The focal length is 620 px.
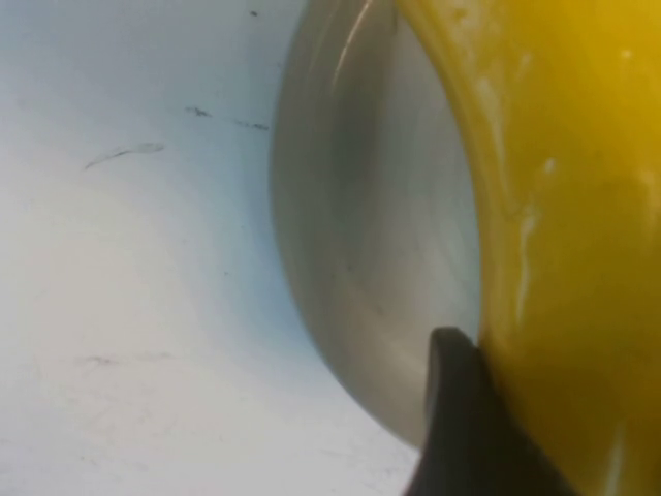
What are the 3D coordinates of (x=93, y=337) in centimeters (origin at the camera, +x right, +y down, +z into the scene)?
(-7.5, 2.4, 20.1)

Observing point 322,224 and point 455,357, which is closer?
point 455,357

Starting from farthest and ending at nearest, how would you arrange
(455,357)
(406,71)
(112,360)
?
(112,360)
(406,71)
(455,357)

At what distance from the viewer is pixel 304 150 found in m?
0.171

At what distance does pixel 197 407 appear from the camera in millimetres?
210

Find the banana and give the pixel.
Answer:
[558,207]

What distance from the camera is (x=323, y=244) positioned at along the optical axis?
0.590 ft

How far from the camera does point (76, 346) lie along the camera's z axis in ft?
0.667

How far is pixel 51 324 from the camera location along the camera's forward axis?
196 mm

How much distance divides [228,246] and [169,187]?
24mm

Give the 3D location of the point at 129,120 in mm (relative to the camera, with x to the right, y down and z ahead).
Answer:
(-55, -39, 174)

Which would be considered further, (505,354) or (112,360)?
(112,360)

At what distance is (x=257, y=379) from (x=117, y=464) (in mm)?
62

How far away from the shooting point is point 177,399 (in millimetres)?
209

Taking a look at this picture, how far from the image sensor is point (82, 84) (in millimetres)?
172

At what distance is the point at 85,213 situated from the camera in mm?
185

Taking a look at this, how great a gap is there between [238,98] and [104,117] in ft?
0.124

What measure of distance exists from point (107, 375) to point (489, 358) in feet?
0.458

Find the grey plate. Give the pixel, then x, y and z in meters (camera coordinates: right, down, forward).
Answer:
[362, 207], at (0.009, -0.015, 0.176)
